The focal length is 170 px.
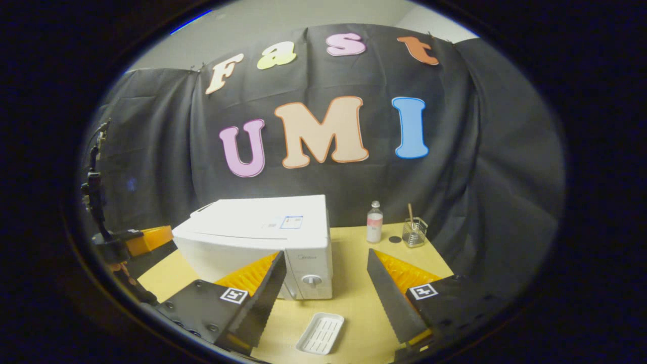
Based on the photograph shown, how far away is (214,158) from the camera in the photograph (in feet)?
2.305

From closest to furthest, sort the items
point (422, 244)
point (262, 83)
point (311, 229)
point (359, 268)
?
point (311, 229) < point (359, 268) < point (422, 244) < point (262, 83)

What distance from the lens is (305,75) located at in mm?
543

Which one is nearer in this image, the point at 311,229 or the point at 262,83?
the point at 311,229

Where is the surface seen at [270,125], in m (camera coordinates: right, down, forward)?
(-0.230, -0.296, 0.632)

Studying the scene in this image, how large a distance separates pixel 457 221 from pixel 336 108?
0.882 meters

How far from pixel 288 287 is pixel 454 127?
2.990 ft

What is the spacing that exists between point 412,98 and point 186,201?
4.233 feet

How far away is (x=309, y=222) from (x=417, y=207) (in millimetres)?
561

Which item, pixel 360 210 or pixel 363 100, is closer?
pixel 363 100

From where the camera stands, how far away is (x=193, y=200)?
749 mm

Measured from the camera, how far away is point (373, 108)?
0.556 meters

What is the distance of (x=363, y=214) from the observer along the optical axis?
27.83 inches

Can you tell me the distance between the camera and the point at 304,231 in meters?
0.314

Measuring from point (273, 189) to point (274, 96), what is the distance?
48.1 centimetres

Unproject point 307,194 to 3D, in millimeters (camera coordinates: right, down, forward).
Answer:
(-73, 43, 710)

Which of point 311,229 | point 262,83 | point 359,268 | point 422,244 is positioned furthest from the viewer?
point 262,83

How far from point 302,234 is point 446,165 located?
689 millimetres

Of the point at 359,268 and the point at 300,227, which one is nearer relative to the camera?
the point at 300,227

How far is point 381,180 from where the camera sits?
2.134 feet

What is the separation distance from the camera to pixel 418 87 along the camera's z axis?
487mm

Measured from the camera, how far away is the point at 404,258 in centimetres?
47.2

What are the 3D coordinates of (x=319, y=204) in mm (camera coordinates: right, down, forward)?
(-13, 59, 450)
